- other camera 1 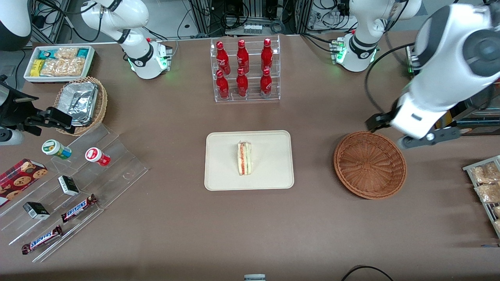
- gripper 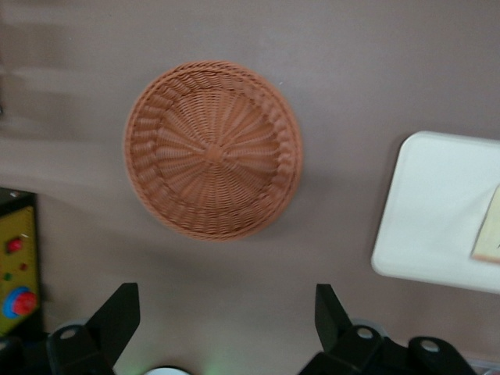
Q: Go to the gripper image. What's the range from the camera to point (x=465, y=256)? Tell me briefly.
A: 55.5 cm, roughly.
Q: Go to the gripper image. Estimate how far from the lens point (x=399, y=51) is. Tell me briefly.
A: It's about 47.6 cm away.
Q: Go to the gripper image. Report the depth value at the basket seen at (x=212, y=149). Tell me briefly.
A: About 53.0 cm.
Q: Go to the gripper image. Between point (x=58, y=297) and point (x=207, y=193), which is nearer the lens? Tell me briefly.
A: It looks like point (x=207, y=193) is nearer.
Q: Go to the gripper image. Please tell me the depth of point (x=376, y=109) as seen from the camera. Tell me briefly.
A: The camera is 50.2 cm from point (x=376, y=109).
